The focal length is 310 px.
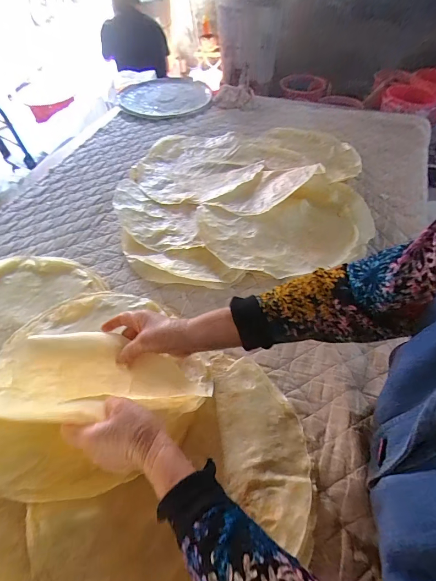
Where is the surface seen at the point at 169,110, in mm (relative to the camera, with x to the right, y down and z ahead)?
(-180, -663, 1160)

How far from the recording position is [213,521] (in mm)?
275

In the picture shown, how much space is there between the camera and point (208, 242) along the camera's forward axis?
0.692 m

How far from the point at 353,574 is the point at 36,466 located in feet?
1.383

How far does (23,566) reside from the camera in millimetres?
370

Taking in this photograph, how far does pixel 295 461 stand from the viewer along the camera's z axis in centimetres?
44.8

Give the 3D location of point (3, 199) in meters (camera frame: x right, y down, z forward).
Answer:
(-0.569, -0.241, 0.832)

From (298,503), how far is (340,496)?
0.189 ft

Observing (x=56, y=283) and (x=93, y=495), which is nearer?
(x=93, y=495)

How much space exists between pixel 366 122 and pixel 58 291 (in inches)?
41.83

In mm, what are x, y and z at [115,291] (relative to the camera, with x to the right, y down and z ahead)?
(-211, 2, 651)

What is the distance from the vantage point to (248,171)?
86.1 centimetres

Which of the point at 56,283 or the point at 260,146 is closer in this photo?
the point at 56,283

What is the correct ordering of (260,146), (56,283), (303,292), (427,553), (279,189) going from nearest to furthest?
(427,553) < (303,292) < (56,283) < (279,189) < (260,146)

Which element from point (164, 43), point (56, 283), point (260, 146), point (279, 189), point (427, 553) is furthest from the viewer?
point (164, 43)

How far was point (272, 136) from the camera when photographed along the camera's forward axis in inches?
39.98

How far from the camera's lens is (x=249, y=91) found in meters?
1.177

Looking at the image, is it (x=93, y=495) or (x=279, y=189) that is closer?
(x=93, y=495)

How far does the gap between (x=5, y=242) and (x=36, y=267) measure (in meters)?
0.140

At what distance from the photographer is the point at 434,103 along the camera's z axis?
2.036 m

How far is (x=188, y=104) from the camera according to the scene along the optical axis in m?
1.179

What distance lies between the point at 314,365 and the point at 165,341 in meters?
0.260

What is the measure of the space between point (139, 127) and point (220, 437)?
101.4 cm
